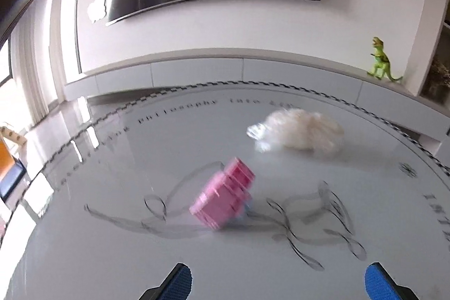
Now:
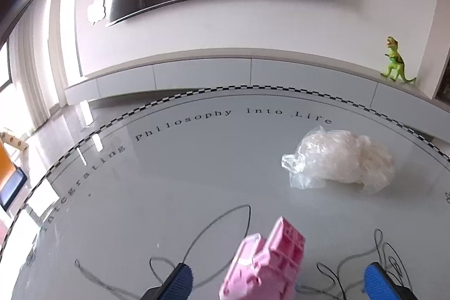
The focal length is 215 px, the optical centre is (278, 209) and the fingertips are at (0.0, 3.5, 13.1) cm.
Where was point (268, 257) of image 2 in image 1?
[224, 178]
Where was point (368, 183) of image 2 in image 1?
[317, 147]
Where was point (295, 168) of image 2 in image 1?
[257, 135]
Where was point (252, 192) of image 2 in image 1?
[225, 154]
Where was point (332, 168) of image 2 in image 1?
[286, 135]
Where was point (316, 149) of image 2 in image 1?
[273, 121]
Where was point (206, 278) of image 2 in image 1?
[184, 207]
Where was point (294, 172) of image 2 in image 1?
[257, 139]
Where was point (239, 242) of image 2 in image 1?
[209, 178]
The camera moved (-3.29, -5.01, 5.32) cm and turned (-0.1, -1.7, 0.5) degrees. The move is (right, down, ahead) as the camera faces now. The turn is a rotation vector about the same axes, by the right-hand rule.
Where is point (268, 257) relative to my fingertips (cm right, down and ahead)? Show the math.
Match in image 1: (224, 178)
Lens distortion: small
Without the rotation = (224, 178) rotated by (0.1, 1.7, -0.5) degrees = (230, 178)
Shift in y = 178 - 257 = -79 px
Pixels from centre = 178 - 209 = -31 px
Depth = (focal length * move down - pixels from centre * move ahead) / shift = (215 * (-5.01) - (-31) * 5.32) / (-79) = (-1077.15 - (-164.92)) / (-79) = -912.23 / (-79) = 11.5 cm
Right of the camera = (x - centre x) * depth / focal length = (268 - 278) * 11.5 / 215 = -0.5 cm
Down from the camera = (y - centre y) * depth / focal length = (257 - 209) * 11.5 / 215 = 2.6 cm
From the fingertips = (right, down, depth) - fingertips = (-0.5, 2.6, 11.5) - (0.0, 3.5, 13.1) = (-0.5, -0.9, -1.6) cm
Would closing now pinch that exact spot? maybe
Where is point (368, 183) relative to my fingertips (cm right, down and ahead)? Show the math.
Match in image 1: (317, 147)
Lens distortion: too large to triangulate
Depth by eye ≈ 19.1 cm
Right of the camera ≈ 8.6 cm
Down from the camera ≈ -2.5 cm
From the fingertips = (right, down, depth) - fingertips = (8.6, -2.5, 19.1) - (0.0, 3.5, 13.1) = (8.6, -6.0, 6.0) cm
Would closing now pinch that exact spot? no
